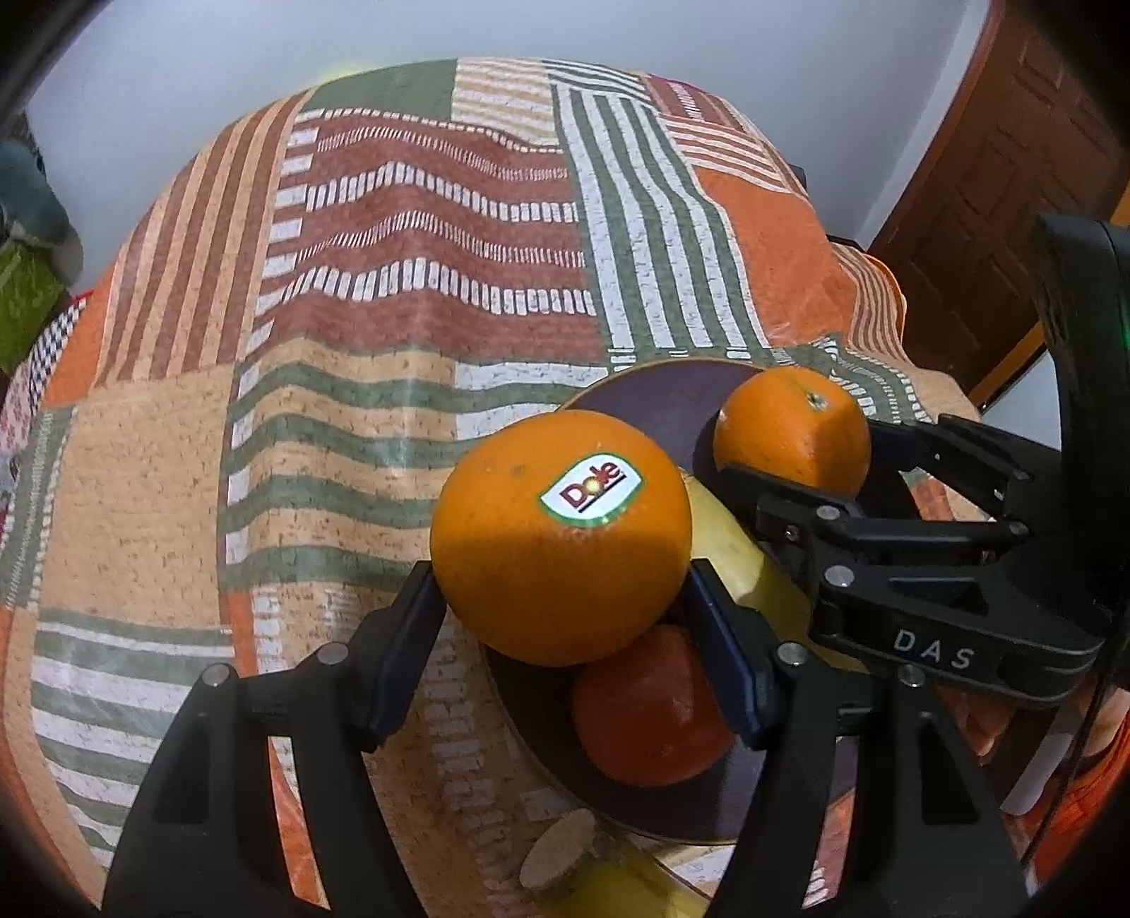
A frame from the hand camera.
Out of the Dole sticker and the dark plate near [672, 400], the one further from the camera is the dark plate.
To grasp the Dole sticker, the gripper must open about 1.4 centimeters.
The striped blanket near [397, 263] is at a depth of 17.5 centimeters.
